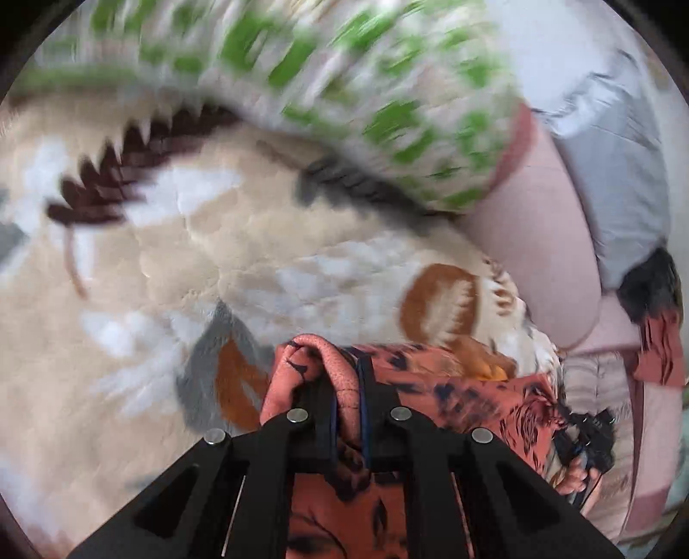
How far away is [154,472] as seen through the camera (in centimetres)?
8.9

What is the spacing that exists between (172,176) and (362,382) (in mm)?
169

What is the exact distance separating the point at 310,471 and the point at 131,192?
0.590 feet

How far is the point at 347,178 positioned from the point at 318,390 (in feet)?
0.586

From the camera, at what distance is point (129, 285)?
4.37 inches

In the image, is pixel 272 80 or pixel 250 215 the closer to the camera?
pixel 272 80

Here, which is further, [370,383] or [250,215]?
[250,215]

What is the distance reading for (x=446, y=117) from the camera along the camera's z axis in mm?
152

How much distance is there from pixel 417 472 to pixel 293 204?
183mm

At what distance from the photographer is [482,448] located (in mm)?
60

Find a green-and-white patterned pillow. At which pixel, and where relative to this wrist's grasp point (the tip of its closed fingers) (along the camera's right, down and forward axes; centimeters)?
(388,85), offset (2.9, -17.0, -0.1)

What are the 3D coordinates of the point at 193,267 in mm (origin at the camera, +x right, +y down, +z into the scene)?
(-89, -17, 139)

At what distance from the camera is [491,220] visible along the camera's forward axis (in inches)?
13.40

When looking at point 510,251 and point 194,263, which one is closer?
point 194,263

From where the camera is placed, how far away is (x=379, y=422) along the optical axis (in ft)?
0.259

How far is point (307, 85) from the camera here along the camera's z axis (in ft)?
0.406

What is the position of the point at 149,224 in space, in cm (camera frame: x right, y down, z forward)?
(-11.7, -4.3, 12.4)

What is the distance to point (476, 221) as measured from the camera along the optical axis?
1.133ft
